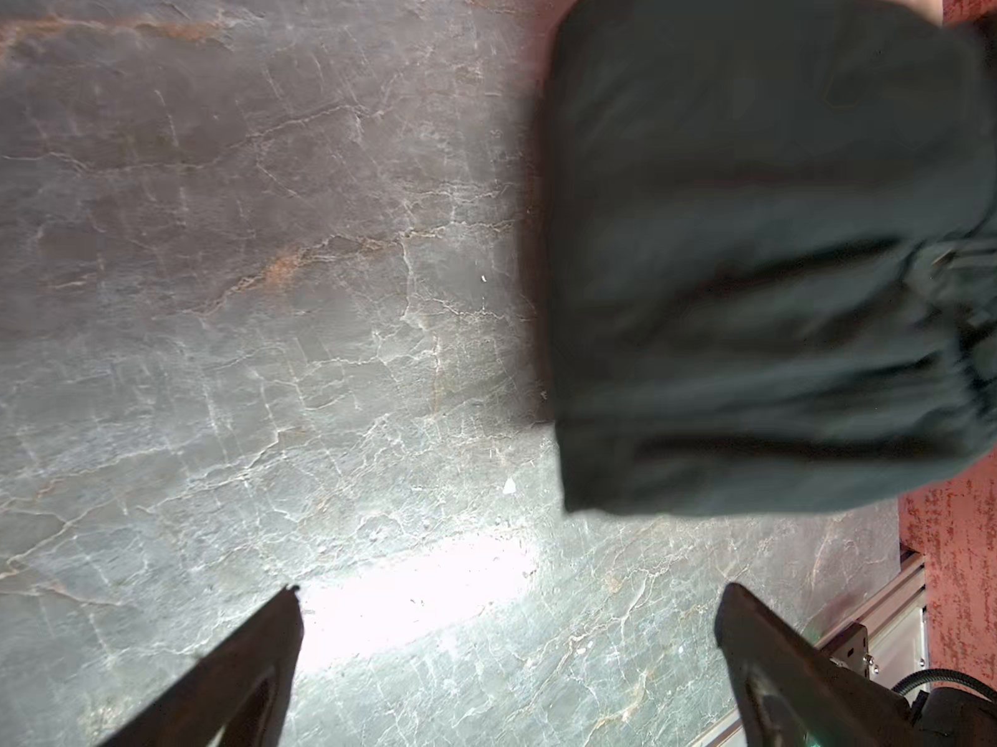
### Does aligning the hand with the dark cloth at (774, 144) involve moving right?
yes

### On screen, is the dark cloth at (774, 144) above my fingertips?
yes

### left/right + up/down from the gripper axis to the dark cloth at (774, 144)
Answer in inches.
right by 5.0 in, up by 3.5 in

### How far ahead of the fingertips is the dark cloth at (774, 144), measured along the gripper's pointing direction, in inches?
6.2 in

